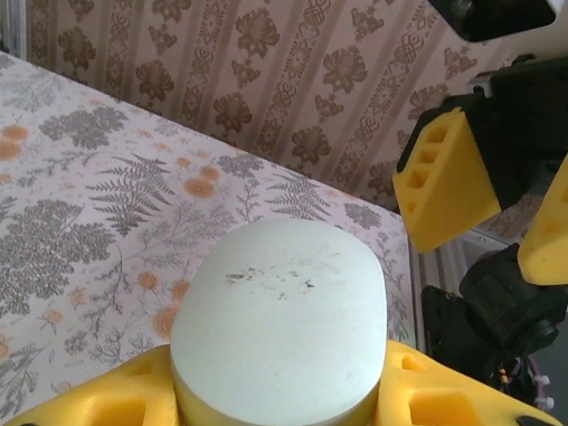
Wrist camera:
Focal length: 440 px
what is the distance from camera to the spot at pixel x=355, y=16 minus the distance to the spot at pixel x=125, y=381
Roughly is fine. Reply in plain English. The spot at pixel x=355, y=16 sits 534 mm further back.
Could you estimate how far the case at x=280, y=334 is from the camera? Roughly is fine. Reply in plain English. 75 mm, roughly.
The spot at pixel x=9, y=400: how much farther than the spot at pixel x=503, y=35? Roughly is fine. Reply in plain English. That's about 131 mm.
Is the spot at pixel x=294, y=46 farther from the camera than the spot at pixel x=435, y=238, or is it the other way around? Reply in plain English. The spot at pixel x=294, y=46.
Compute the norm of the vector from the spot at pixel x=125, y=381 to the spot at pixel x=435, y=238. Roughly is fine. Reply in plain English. Straight line: 155 mm.
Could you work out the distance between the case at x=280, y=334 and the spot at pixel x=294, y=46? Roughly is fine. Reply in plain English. I'd say 631 mm.
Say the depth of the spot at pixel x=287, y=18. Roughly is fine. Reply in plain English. About 625 mm.
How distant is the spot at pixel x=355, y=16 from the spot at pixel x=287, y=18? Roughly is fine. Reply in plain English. My estimate is 95 mm.
